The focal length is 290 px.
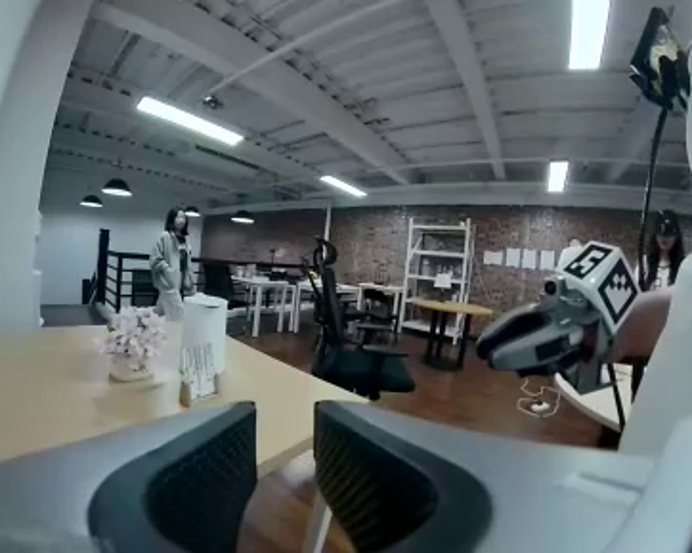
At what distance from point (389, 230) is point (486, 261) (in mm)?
1692

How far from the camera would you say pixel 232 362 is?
88.0 centimetres

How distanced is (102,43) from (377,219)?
4.753m

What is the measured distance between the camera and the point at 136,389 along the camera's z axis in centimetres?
56.0

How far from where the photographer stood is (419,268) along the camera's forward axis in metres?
4.885

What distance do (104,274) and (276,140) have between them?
3.315 meters

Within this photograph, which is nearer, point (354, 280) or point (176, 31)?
point (176, 31)

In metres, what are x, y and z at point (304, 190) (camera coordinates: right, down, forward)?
(-0.741, -1.634, 5.289)

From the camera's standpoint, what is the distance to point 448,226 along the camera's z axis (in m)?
4.419

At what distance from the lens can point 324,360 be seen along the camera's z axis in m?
1.595

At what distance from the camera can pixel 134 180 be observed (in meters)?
4.484

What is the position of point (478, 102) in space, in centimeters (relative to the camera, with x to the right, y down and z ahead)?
(120.6, -144.5, 223.7)

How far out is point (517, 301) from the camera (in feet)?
14.004

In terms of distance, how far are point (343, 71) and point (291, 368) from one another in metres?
2.646

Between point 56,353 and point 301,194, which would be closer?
point 56,353

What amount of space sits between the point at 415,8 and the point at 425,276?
11.976 feet

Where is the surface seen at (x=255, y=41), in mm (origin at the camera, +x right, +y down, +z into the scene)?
(-655, -1969, 1878)

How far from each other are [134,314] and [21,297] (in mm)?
891

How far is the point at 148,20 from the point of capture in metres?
1.138

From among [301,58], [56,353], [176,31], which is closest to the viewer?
[56,353]

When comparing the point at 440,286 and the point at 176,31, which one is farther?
the point at 440,286

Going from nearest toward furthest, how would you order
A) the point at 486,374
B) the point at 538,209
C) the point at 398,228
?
the point at 486,374 < the point at 538,209 < the point at 398,228

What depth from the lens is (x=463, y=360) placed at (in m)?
3.361
